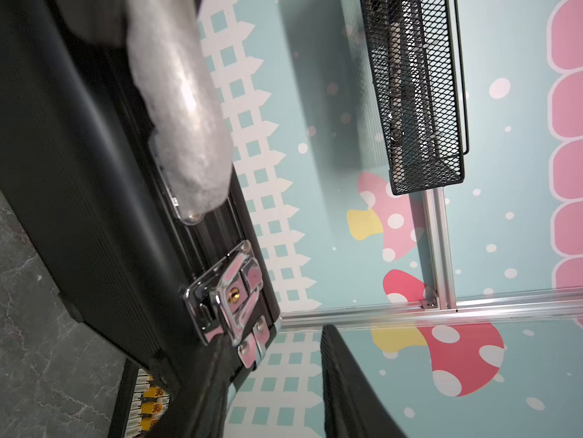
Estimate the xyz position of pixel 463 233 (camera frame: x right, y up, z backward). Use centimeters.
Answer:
(34.6, -2.7, -52.7)

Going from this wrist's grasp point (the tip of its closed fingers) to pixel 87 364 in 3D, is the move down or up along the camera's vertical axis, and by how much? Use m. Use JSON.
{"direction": "down", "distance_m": 0.084}

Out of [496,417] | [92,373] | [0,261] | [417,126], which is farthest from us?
[496,417]

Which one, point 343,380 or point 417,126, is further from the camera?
point 417,126

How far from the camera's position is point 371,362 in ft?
1.704

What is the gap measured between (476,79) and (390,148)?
0.820ft

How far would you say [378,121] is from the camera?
0.493 metres

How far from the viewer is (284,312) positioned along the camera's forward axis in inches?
26.10

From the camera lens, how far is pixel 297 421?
44.8cm

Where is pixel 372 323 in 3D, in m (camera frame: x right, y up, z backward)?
(0.186, -0.227, -0.596)

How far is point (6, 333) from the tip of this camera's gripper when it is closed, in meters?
0.231

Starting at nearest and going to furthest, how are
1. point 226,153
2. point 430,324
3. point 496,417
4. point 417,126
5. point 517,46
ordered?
1. point 226,153
2. point 417,126
3. point 496,417
4. point 517,46
5. point 430,324

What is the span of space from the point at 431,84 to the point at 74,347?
471 millimetres

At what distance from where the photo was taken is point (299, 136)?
0.521 m

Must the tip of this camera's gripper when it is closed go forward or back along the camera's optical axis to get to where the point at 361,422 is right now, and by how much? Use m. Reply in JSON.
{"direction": "back", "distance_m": 0.037}

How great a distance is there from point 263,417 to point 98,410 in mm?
323

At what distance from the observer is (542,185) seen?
0.483 m

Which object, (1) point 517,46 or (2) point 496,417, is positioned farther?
(1) point 517,46

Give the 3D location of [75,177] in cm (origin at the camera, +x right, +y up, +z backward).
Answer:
(-7.8, 1.4, -8.2)

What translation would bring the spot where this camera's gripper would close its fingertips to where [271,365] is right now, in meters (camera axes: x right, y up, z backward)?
(-0.041, -0.263, -0.470)

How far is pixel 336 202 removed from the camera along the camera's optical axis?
0.553 metres

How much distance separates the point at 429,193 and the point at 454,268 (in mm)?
174

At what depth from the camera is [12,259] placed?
183 millimetres

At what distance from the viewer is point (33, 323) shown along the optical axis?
191 millimetres

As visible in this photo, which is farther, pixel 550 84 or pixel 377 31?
pixel 550 84

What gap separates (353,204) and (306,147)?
15.4 centimetres

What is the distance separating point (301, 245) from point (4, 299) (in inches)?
19.27
